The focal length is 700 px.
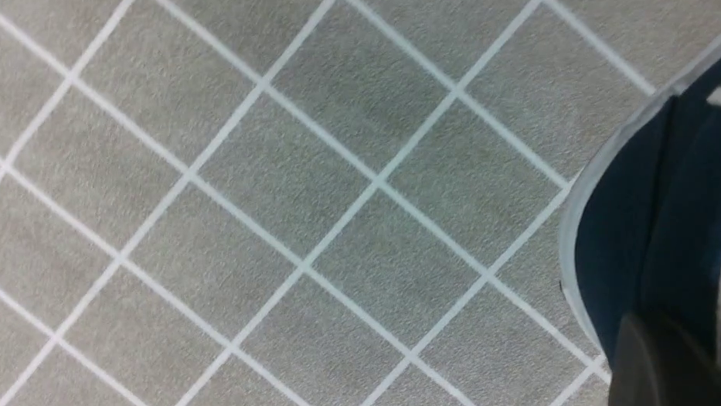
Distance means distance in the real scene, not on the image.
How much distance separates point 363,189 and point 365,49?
0.044 m

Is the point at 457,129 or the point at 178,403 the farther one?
the point at 178,403

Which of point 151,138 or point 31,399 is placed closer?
point 151,138

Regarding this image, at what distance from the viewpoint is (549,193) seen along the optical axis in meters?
0.220

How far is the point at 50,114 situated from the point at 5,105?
0.015m

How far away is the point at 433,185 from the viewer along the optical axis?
22.5cm

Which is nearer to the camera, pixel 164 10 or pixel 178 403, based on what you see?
pixel 164 10

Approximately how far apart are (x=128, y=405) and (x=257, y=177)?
9.6 cm

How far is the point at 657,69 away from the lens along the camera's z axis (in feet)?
0.681

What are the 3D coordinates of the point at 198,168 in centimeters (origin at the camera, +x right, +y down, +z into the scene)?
(-5.3, -1.1, 23.5)

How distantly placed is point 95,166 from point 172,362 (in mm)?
72

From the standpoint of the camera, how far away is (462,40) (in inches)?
8.45

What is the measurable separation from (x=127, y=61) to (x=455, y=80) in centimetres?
10.5

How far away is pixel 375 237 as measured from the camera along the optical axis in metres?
0.231

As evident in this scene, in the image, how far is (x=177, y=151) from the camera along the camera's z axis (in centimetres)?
23.4

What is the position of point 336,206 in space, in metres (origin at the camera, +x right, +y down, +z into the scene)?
(-0.008, 0.001, 0.231)

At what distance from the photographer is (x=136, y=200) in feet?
0.785

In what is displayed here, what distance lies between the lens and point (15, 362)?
257mm

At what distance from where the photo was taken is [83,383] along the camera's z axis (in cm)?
25.6

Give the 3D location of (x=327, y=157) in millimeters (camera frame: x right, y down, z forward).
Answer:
(-11, -15, 228)

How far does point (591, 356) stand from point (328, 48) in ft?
0.438
